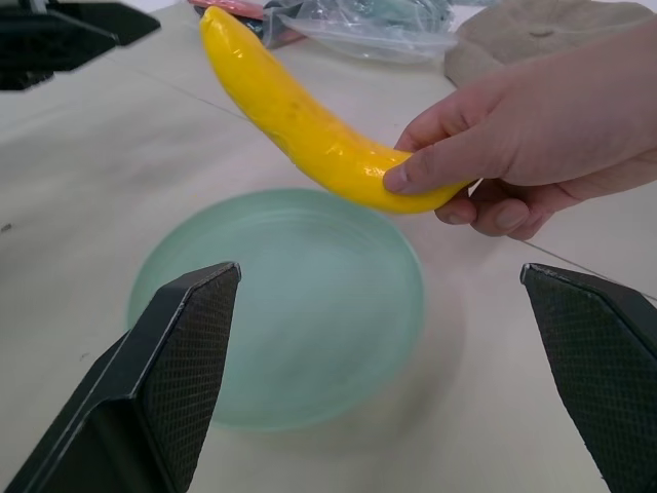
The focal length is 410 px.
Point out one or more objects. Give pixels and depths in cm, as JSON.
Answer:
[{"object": "banana", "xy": [309, 127], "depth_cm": 19.9}]

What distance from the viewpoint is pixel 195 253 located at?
0.993ft

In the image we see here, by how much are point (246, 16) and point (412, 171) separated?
493 mm

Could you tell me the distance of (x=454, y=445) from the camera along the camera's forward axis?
0.208 meters

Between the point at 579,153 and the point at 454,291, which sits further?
the point at 454,291

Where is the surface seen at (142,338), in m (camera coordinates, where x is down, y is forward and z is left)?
(0.015, 0.065, 0.029)

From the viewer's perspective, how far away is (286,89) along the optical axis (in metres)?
0.196

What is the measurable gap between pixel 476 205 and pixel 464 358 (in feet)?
0.316

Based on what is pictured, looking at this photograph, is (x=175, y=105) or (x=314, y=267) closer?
(x=314, y=267)

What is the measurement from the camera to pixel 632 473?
6.5 cm

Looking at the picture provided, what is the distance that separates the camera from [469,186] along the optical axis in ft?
0.717

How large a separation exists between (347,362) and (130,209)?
0.781 feet

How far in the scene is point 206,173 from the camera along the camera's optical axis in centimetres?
38.7

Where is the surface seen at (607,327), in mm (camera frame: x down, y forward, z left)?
(14, 70, -50)

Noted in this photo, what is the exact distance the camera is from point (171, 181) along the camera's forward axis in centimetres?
37.9

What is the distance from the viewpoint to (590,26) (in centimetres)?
48.1

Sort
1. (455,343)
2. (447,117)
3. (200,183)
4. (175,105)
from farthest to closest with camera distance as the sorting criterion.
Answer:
(175,105), (200,183), (455,343), (447,117)
